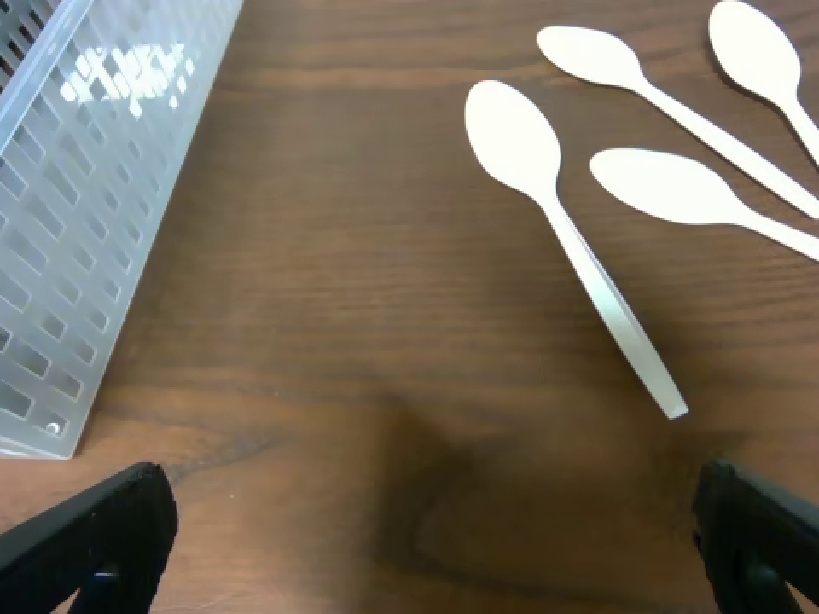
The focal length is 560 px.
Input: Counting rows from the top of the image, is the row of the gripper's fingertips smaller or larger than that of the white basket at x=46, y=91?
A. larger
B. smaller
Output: A.
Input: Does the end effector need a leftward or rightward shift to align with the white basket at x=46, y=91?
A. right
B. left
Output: B.
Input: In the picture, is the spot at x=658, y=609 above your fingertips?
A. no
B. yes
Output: A.
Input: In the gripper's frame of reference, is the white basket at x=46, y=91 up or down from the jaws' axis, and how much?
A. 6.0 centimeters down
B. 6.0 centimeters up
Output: B.
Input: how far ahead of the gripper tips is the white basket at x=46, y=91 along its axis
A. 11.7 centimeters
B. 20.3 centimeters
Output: A.
